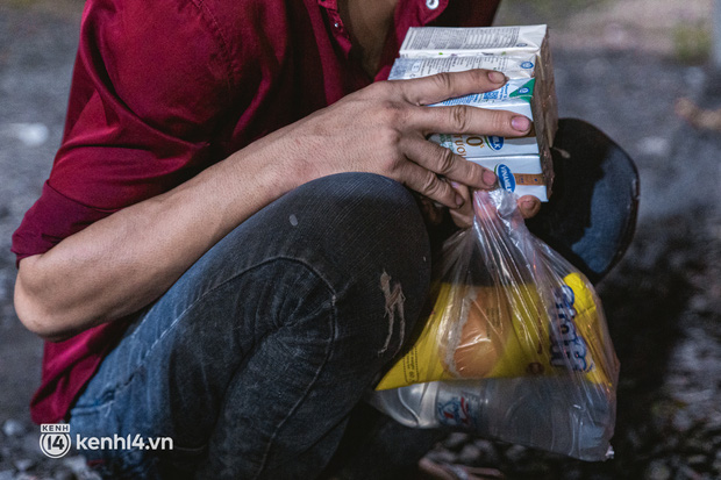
**Any idea how wide the clear plastic bag seen at column 509, row 343 is? Reply in plain English.**
I'd estimate 17.9 centimetres.

**If I drew a straight line from the clear plastic bag seen at column 509, row 343 to the plastic water bottle seen at column 513, row 412, how long would it be? Reply in plain English.**
Around 6.6 centimetres, point to point.

**What's the depth to the clear plastic bag seen at column 509, row 343? Reply in plain English.**
The clear plastic bag seen at column 509, row 343 sits about 74.4 centimetres away.

